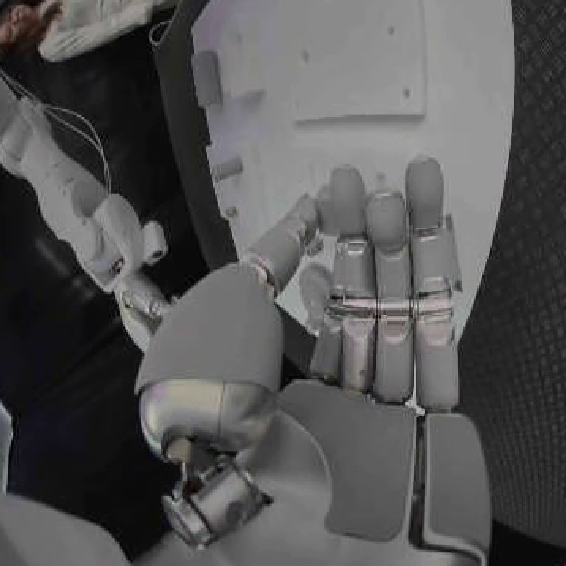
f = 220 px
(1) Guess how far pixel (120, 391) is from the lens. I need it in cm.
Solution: About 90.4 centimetres.
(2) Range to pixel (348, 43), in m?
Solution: About 0.096 metres.
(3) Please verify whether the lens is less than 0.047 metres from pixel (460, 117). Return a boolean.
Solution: False
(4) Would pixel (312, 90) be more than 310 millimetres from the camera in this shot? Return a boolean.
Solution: False
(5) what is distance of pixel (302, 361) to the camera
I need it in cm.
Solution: About 41.1 centimetres.
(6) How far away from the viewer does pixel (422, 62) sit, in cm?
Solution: About 7.2 centimetres.
